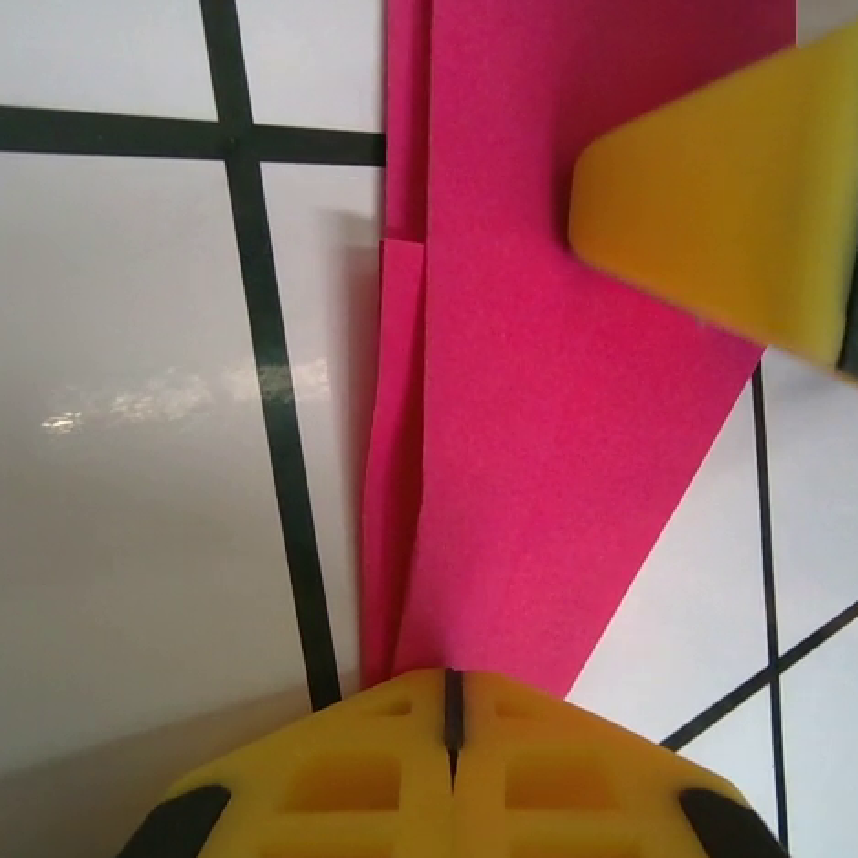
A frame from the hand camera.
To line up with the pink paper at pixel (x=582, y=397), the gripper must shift right.
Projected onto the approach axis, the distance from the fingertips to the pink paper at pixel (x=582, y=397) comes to 3.1 cm.
